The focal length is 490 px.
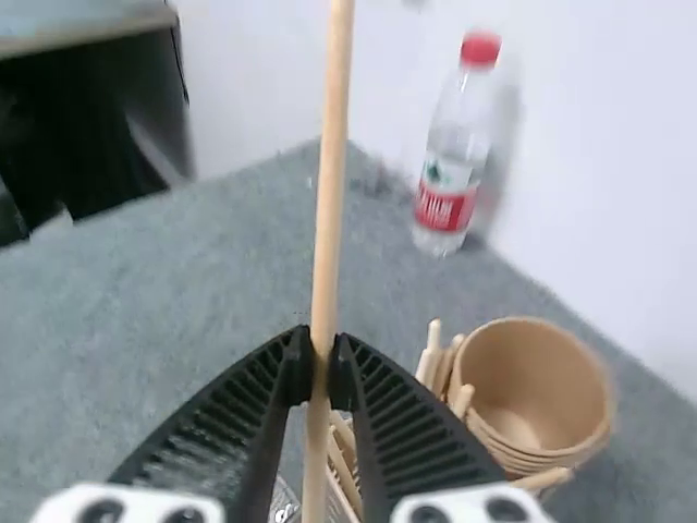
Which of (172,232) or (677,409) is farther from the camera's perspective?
(172,232)

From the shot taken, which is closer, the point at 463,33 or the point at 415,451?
the point at 415,451

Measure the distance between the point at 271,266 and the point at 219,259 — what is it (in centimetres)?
6.2

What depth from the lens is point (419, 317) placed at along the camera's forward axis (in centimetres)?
51.1

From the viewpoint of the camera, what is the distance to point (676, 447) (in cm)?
41.0

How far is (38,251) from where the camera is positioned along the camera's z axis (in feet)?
1.886

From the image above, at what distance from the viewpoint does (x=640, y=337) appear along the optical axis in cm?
46.3

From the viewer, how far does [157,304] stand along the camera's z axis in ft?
1.702

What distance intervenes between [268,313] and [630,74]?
381mm

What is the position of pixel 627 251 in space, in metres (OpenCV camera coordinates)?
(0.252, -0.005, 0.441)

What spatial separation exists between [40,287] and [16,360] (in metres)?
0.095

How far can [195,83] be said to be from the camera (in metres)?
1.060

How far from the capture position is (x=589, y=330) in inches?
19.64

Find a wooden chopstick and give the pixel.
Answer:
[330, 165]

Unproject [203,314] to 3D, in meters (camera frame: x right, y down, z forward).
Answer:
(-0.145, 0.059, 0.509)

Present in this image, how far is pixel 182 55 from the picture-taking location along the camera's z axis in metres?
1.056

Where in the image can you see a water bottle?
(453, 165)

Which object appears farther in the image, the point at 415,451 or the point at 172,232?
the point at 172,232

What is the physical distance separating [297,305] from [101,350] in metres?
0.192
